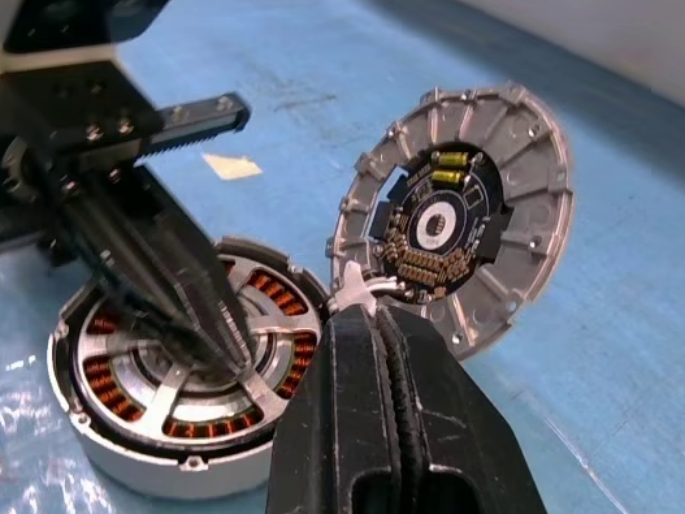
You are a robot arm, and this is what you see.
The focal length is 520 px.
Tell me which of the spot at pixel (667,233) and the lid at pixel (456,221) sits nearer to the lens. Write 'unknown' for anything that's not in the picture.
the lid at pixel (456,221)
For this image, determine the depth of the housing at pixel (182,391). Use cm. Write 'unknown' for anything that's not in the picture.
15.7cm
